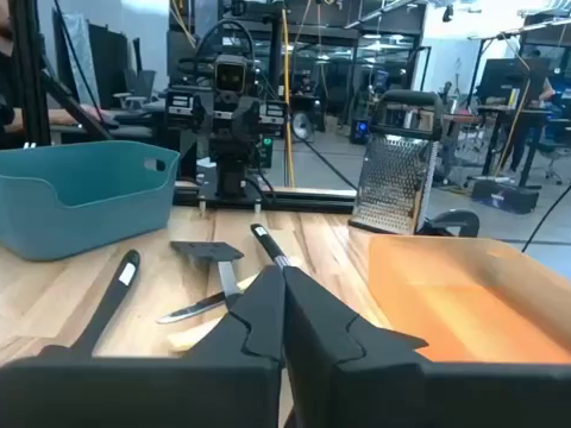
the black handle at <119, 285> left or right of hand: left
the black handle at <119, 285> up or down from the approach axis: down
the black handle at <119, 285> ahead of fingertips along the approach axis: 27 cm
